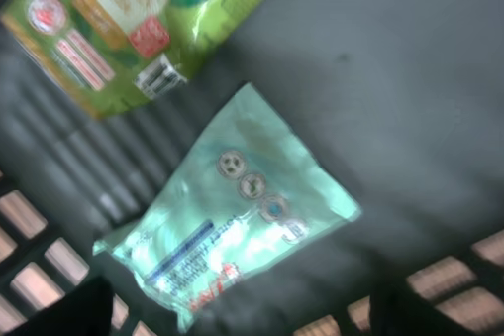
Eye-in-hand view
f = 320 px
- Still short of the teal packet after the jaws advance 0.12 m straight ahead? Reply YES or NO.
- NO
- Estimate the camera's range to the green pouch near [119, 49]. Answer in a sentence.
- From where the picture was taken, the green pouch near [119, 49] is about 0.129 m away.
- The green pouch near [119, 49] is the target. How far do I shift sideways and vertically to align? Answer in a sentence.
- The alignment correction needed for the green pouch near [119, 49] in the gripper's own frame is 0.046 m to the left and 0.062 m up.
